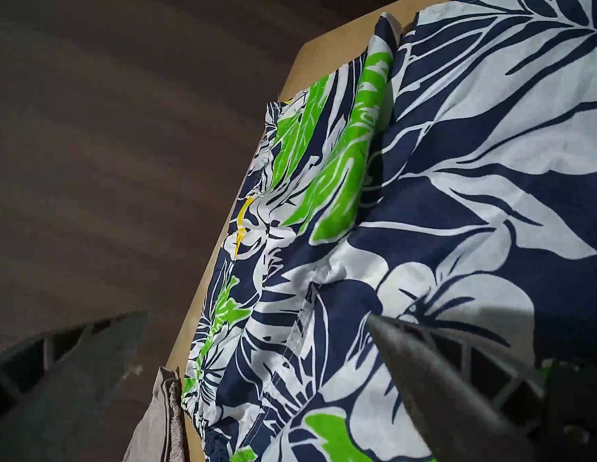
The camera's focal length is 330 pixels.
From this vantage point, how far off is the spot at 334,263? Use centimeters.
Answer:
Looks like 25.0 cm.
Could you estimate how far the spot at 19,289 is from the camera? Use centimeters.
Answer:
The depth is 90.8 cm.
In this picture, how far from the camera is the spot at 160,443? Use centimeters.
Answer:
45.0 cm.
